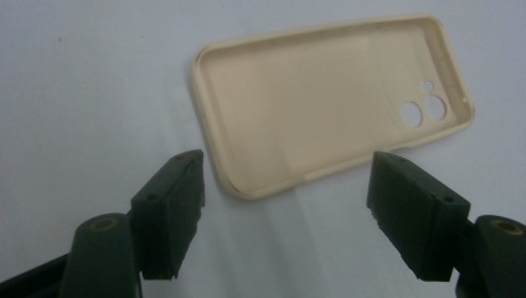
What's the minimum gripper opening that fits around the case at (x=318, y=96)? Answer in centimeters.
approx. 8.6 cm

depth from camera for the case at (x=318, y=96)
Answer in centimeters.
approx. 16.0 cm

